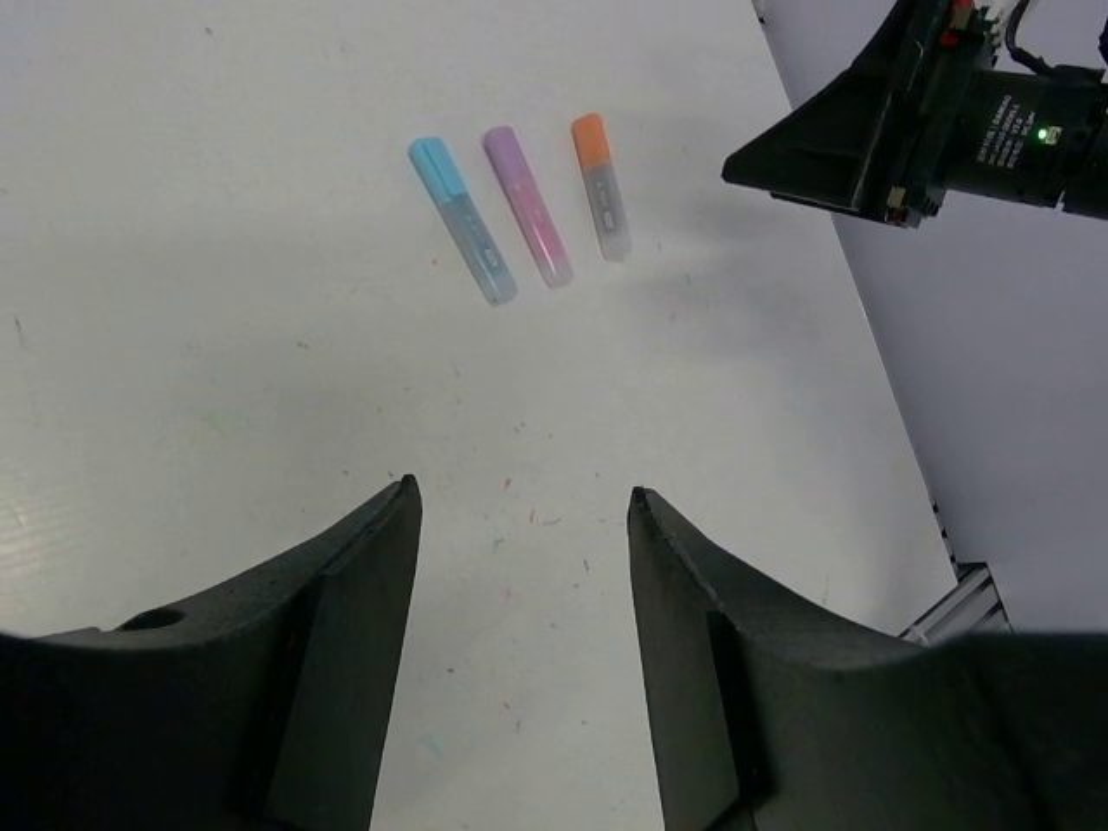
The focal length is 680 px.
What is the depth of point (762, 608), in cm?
8.3
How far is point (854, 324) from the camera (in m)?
0.72
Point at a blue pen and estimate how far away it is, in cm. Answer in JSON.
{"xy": [428, 154], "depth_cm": 44.1}
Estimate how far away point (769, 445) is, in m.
0.59
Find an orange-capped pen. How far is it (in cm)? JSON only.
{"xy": [591, 139], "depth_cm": 52.9}
